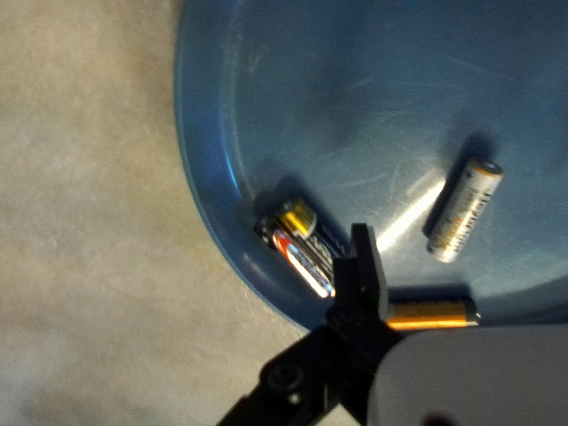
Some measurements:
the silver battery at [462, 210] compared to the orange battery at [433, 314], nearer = silver battery
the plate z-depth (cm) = 16.1
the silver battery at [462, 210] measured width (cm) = 1.4
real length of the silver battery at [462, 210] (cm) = 4.9
